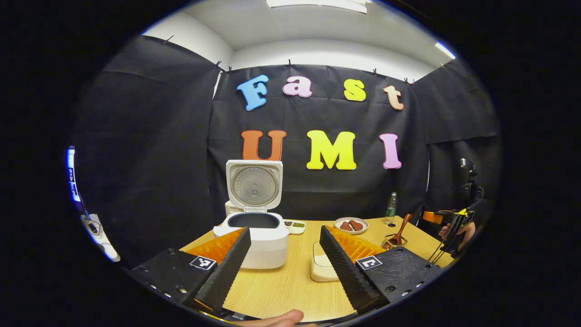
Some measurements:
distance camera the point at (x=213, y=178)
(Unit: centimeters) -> 100.7 cm from the camera.
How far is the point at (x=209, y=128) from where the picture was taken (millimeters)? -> It's 1006 mm away.
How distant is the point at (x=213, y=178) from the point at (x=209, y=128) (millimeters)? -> Estimated: 453 mm.
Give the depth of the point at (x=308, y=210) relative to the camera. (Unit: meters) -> It's roughly 0.971 m from the lens.
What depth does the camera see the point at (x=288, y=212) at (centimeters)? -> The depth is 97.6 cm.
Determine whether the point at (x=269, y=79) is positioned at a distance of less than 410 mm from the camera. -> No.
